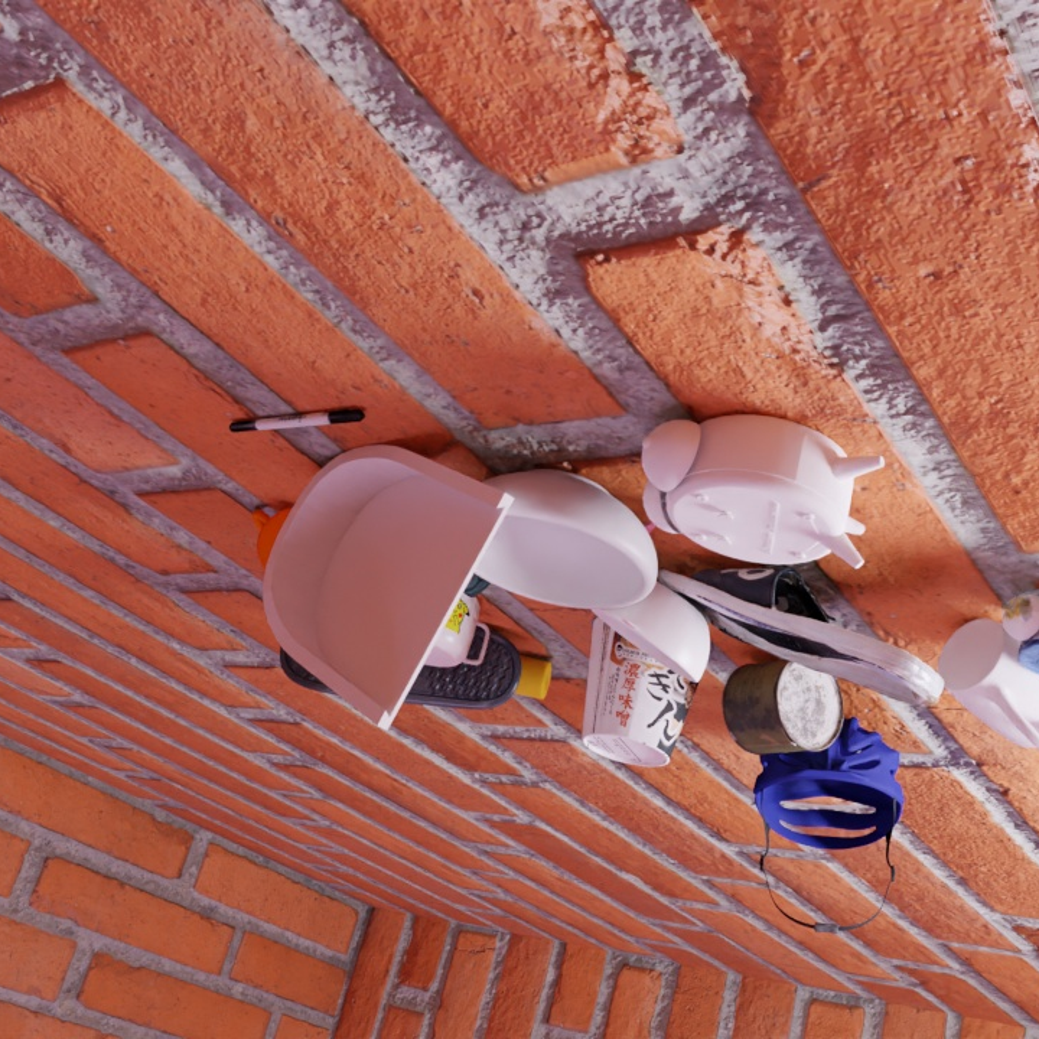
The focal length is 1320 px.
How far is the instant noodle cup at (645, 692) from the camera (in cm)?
129.7
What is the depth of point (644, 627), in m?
1.133
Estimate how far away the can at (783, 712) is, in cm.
126.8
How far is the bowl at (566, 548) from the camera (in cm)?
107.6
